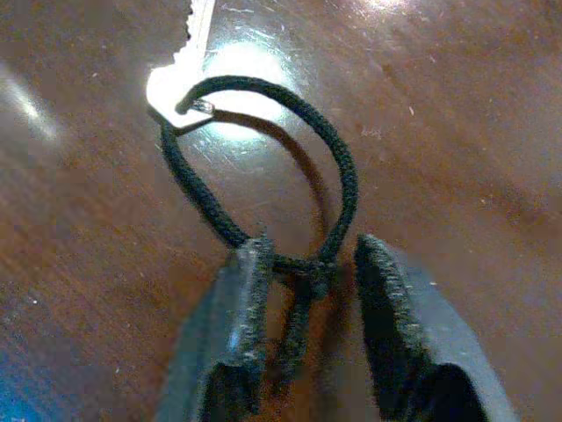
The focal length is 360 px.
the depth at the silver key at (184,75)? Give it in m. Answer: 0.124 m
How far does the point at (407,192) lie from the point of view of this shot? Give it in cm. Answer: 13.1 cm
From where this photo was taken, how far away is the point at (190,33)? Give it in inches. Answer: 5.1 in
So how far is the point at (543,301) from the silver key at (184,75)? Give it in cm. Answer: 15.1 cm
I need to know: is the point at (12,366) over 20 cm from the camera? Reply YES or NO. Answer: NO
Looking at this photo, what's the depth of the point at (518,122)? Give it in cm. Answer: 15.2 cm
